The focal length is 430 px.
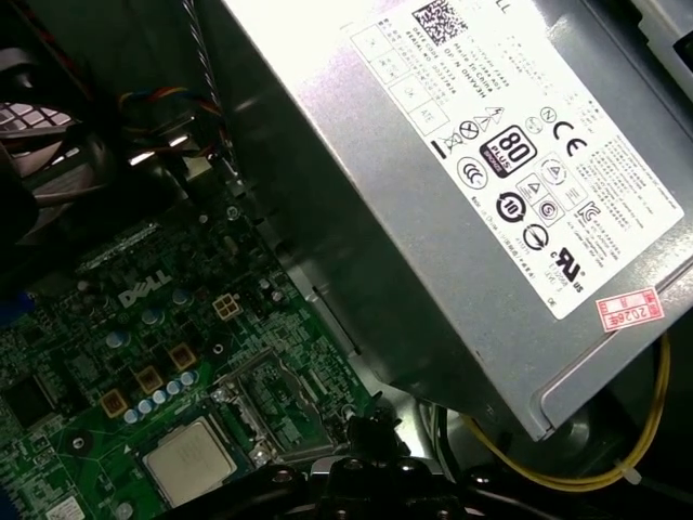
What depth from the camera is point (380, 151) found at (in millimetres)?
92

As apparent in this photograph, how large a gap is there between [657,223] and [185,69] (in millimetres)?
154

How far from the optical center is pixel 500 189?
0.093 meters

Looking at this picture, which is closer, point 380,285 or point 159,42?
point 380,285

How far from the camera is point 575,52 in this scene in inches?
4.04

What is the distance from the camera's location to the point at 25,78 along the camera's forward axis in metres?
0.088

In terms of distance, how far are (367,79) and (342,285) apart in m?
0.085

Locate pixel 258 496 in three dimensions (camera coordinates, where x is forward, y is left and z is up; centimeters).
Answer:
(9.3, 2.0, -5.1)

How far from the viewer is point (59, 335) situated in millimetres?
206

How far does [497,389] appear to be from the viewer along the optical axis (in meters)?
0.086

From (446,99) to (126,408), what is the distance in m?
0.196

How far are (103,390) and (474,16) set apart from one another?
0.216m

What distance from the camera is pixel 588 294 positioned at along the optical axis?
91 millimetres

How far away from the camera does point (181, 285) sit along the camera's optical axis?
219 mm

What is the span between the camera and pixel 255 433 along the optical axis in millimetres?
208

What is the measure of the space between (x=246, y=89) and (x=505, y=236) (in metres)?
0.079

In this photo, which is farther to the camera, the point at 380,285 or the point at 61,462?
the point at 61,462

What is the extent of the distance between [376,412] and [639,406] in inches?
5.43

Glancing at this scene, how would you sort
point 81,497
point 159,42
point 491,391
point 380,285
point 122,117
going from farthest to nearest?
point 81,497 > point 122,117 > point 159,42 > point 380,285 > point 491,391

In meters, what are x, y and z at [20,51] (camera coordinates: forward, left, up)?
(0.085, 0.066, 0.043)

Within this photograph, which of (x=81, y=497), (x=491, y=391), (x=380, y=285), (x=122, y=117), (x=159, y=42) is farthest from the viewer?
(x=81, y=497)

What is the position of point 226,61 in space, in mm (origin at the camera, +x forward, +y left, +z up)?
(118, 33, 57)
